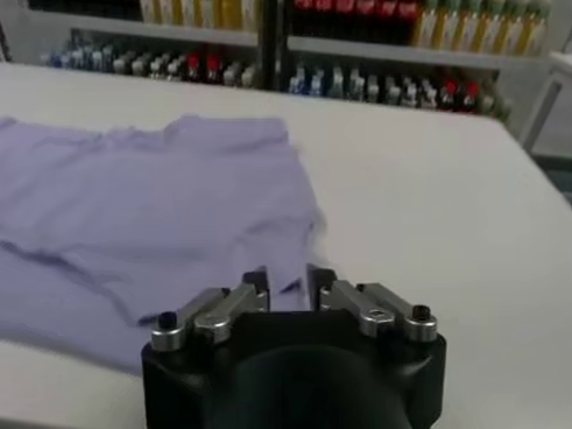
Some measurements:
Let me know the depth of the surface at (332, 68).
The surface at (332, 68) sits about 61.5 in away.
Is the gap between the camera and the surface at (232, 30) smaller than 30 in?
nope
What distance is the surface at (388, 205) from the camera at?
Its depth is about 16.8 in.
